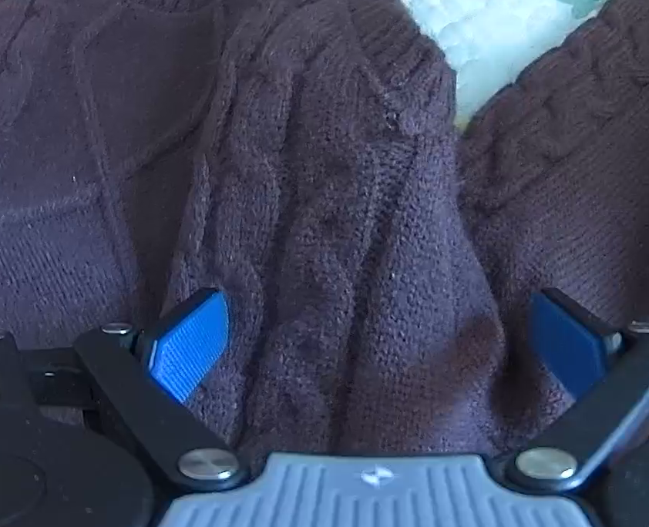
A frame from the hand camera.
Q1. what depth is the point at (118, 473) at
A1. 2.5 inches

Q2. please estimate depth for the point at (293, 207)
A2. 5.9 inches

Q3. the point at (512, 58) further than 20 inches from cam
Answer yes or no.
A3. No

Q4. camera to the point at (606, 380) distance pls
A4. 3.1 inches

